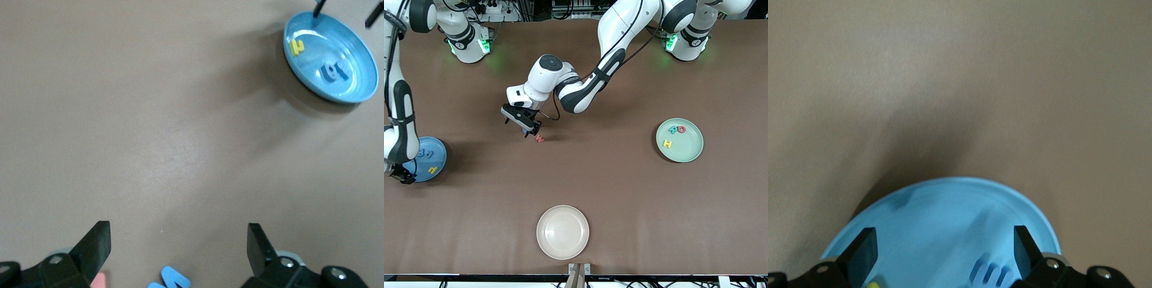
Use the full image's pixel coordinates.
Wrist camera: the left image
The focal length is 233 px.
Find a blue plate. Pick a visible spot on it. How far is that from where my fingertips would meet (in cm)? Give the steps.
Where the fingertips would meet: pixel (178, 234), depth ≈ 16.4 cm
Blue plate: pixel (354, 54), depth ≈ 43.5 cm
Forward = object depth − fingertip depth = 43.5 − 16.4 = 27.1 cm
Right of the fingertips ≈ 31.4 cm
Down from the fingertips ≈ -23.7 cm
Straight-line distance = √(forward² + right² + down²) = √(27.1² + 31.4² + (-23.7)²) = 47.8 cm
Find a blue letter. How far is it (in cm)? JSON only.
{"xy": [174, 278], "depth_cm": 23.2}
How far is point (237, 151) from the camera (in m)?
0.313
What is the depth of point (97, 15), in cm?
32.7
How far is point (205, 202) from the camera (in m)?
0.276
